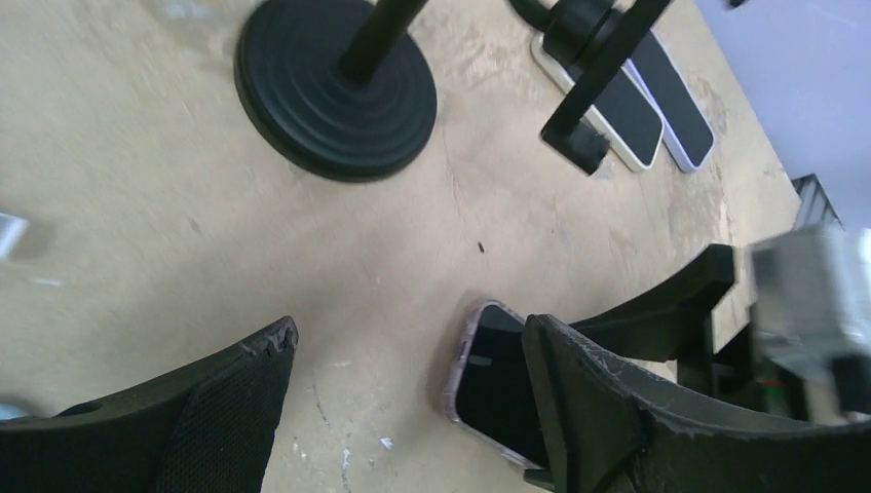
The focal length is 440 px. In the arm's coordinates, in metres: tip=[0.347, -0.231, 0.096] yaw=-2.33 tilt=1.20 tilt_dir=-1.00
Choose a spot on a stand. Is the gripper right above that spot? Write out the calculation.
Stand: pixel (334, 84)
Going straight down, the gripper lands at: (337, 345)
Offset right in the picture ≈ -0.019 m
Offset up in the picture ≈ 0.130 m
Picture right, in the arm's axes = (cos(yaw), sin(yaw)) = (cos(-2.33), sin(-2.33)) = (-0.688, -0.725)
Picture up, in the arm's axes = (-sin(yaw), cos(yaw)) = (0.725, -0.688)
Move = offset right × picture right + offset up × picture up = -0.019 × (-0.688, -0.725) + 0.130 × (0.725, -0.688) = (0.107, -0.076) m
Goal = tip + move = (0.347, -0.231) + (0.107, -0.076) = (0.454, -0.307) m
Length of the move = √(0.107² + (-0.076)²) = 0.131 m
Lined up (within 0.02 m)? 0.131 ≥ 0.02, so no
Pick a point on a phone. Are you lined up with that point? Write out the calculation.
Phone: pixel (625, 117)
Going straight down, the gripper lands at: (337, 345)
Offset right in the picture ≈ 0.234 m
Offset up in the picture ≈ 0.202 m
Picture right, in the arm's axes = (cos(yaw), sin(yaw)) = (cos(-2.33), sin(-2.33)) = (-0.688, -0.725)
Picture up, in the arm's axes = (-sin(yaw), cos(yaw)) = (0.725, -0.688)
Move = offset right × picture right + offset up × picture up = 0.234 × (-0.688, -0.725) + 0.202 × (0.725, -0.688) = (-0.015, -0.309) m
Goal = tip + move = (0.347, -0.231) + (-0.015, -0.309) = (0.332, -0.540) m
Length of the move = √((-0.015)² + (-0.309)²) = 0.309 m
Lined up (within 0.02 m)? 0.309 ≥ 0.02, so no
